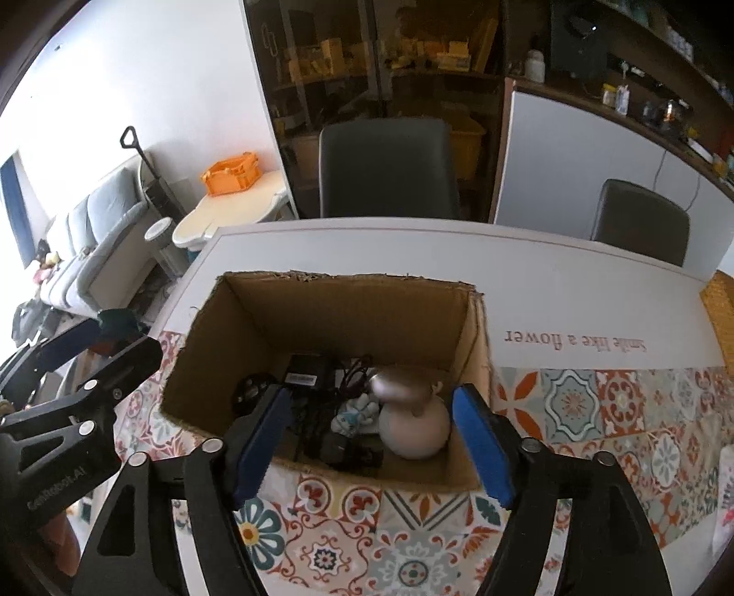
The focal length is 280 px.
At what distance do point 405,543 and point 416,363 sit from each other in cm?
20.3

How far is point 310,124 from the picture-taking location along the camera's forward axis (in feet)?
3.054

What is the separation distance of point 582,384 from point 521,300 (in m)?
0.155

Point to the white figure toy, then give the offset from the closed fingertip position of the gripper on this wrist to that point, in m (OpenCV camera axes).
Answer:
(353, 412), offset (-0.020, 0.064, 0.152)

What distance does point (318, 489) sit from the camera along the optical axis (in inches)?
10.20

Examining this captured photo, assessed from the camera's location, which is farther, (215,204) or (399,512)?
(215,204)

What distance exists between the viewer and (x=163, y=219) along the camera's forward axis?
1.186 meters

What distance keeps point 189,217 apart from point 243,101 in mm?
679

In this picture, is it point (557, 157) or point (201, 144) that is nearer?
point (557, 157)

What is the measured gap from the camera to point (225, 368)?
255mm

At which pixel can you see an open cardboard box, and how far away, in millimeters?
(348, 316), 265 millimeters

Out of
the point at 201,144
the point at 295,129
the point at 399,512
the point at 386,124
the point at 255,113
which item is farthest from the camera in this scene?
the point at 201,144

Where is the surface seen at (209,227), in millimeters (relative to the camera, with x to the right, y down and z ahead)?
(-732, -402, 1088)

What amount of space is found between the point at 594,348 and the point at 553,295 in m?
0.108

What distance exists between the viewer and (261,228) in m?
0.562

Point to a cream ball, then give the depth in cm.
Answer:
(414, 428), 25.1 cm

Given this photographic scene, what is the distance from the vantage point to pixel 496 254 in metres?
0.443

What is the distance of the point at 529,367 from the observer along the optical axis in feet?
1.041

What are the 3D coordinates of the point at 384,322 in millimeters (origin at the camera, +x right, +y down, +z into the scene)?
(12, 6, 264)

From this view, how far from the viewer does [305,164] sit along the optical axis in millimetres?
1071
